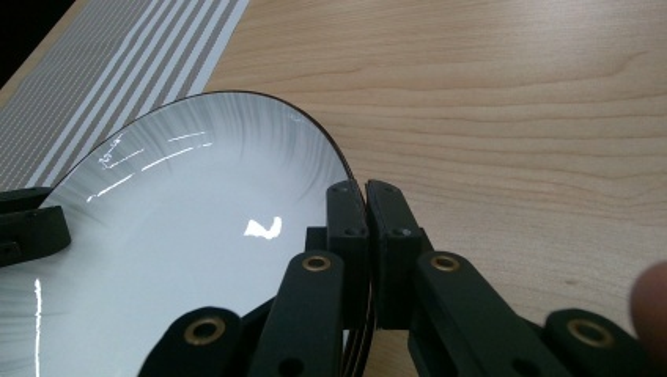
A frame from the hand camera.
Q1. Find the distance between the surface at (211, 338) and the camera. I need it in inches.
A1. Approx. 2.1 inches

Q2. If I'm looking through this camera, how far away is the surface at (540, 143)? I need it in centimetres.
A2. Approx. 15.1 centimetres

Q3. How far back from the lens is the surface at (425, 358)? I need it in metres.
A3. Approx. 0.069 metres

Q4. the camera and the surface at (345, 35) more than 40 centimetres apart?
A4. No

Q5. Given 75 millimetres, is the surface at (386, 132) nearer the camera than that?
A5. No

